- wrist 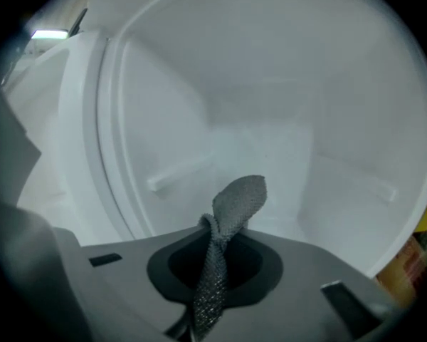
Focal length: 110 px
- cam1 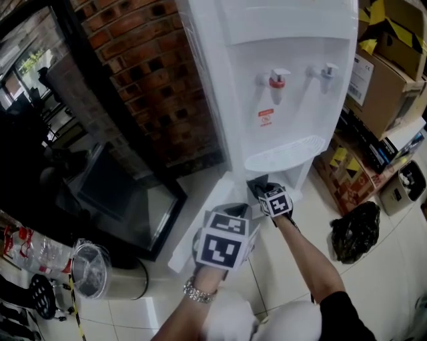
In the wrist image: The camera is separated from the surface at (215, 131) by 194 millimetres.
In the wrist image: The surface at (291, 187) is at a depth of 177 millimetres.
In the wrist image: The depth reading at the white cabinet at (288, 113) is 144 millimetres.
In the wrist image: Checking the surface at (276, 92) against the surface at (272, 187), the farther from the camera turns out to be the surface at (272, 187).
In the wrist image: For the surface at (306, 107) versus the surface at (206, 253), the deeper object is the surface at (306, 107).
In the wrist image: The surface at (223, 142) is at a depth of 196 millimetres.
